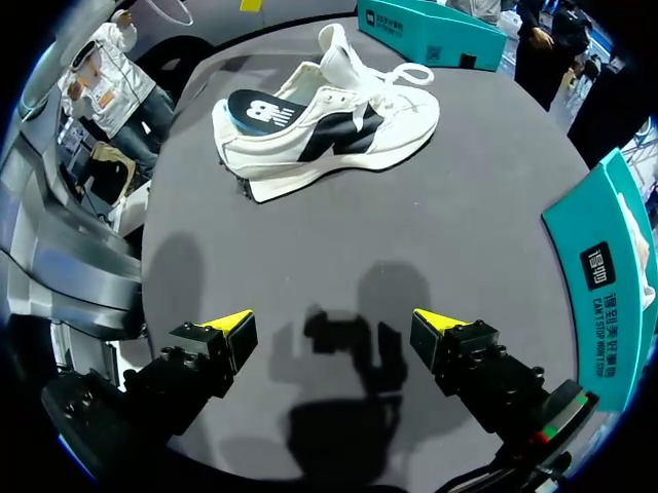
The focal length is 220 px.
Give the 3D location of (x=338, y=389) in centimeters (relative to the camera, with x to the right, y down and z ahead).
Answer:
(0.5, 15.1, 17.6)

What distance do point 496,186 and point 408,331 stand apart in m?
0.226

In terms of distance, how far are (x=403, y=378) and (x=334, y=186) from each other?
0.227 meters

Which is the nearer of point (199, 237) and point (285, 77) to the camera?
point (199, 237)

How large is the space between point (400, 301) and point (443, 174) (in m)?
0.170

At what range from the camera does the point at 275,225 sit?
24.8 cm

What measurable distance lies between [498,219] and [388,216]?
14.9 centimetres

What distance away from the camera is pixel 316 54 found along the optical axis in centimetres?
41.4

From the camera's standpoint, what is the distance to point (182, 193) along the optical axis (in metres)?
0.288

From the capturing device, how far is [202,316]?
21.6cm

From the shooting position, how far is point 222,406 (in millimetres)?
173

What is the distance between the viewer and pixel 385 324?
196 millimetres

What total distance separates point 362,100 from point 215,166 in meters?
0.245

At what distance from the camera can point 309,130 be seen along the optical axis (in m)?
0.187

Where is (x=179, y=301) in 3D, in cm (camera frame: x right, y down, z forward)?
(-20.3, 8.6, 22.5)

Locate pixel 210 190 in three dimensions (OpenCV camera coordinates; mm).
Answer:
(-183, -68, 280)

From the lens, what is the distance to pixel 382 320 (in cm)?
19.8

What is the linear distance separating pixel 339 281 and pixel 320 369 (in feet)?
0.304

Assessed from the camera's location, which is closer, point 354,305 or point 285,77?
point 354,305

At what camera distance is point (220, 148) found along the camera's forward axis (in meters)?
0.189

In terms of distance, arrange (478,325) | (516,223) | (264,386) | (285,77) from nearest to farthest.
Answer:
(478,325), (264,386), (516,223), (285,77)

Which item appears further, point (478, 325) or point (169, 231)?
point (169, 231)

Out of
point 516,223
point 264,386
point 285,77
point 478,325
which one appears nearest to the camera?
point 478,325
